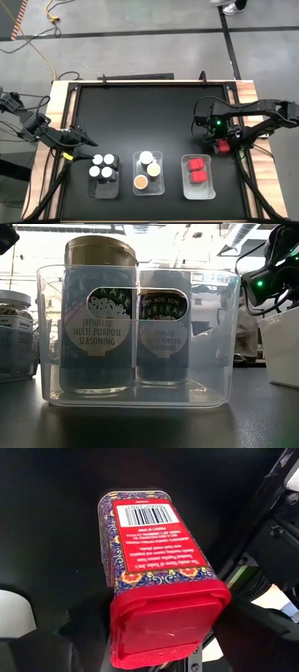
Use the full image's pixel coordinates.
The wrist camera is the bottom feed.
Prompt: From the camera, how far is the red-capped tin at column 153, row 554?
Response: 9 cm

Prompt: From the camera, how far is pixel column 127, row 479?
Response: 12 cm

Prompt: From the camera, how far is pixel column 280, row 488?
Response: 13 cm

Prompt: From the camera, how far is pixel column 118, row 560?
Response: 9 cm

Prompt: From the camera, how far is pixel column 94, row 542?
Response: 15 cm

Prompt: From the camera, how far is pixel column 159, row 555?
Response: 9 cm

